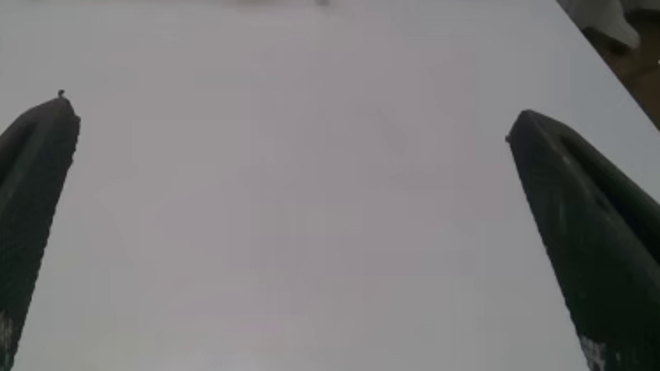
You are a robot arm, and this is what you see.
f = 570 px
Judging by eye, the table at <286, 127> is 13.6 inches from the camera.
The spot at pixel <161, 305> is at a depth of 9.8 inches.
For the spot at pixel <479, 101> versus the spot at pixel <173, 125>, the deeper object is the spot at pixel <479, 101>.
Looking through the camera, the spot at pixel <542, 190> is about 4.5 inches away.
The camera is separated from the spot at pixel <418, 176> by 13.0 inches.
Of the spot at pixel <155, 261> and the spot at pixel <178, 95>, nearest the camera position is the spot at pixel <155, 261>.
A straight line from the spot at pixel <155, 261> to the table at <286, 127> would be 4.8 inches long.
